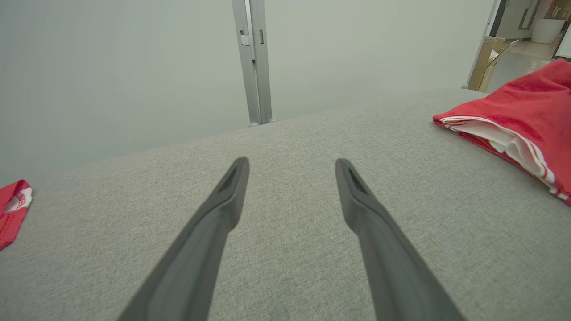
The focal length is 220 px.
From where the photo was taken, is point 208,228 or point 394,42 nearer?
point 208,228

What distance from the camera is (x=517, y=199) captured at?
0.214 metres

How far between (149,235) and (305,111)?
64.2 cm

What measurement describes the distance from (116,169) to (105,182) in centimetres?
3.2

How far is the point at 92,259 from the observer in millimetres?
176

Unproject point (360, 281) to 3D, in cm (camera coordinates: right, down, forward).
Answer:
(5.5, 9.5, 15.6)

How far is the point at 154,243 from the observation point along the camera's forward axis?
0.614 feet

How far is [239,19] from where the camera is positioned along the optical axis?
55.6 centimetres

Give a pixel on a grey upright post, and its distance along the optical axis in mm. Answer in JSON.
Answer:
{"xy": [254, 62], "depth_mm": 626}

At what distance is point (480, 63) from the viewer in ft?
3.407

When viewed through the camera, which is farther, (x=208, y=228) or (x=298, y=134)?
(x=298, y=134)

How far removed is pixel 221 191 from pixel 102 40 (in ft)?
2.006

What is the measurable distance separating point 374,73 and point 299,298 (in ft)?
2.700

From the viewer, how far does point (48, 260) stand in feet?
0.579

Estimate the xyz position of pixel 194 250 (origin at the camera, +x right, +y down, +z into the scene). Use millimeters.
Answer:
(-27, 29, 63)

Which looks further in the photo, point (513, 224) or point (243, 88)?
point (243, 88)

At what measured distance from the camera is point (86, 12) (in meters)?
0.438

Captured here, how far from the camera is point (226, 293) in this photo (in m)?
0.152
